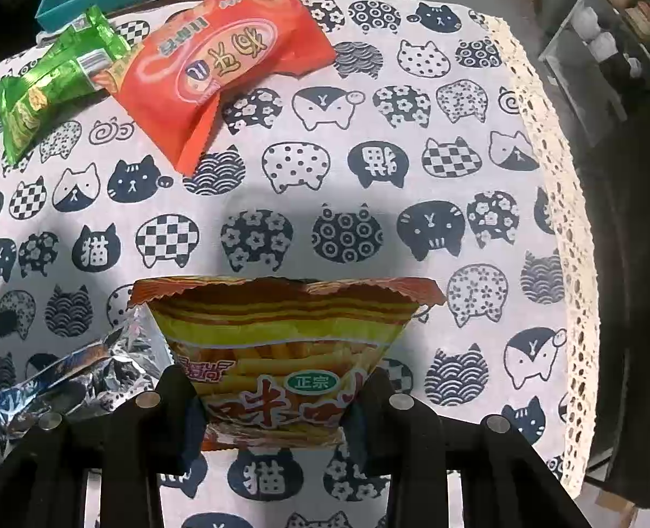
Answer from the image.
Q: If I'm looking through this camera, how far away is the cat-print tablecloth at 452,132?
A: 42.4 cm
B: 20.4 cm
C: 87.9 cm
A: B
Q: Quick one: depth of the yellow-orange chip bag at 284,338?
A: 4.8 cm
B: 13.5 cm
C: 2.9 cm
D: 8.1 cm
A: D
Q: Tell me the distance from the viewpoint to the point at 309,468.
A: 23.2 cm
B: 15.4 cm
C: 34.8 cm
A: B
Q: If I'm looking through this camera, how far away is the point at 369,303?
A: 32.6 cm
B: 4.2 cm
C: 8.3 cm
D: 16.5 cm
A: C
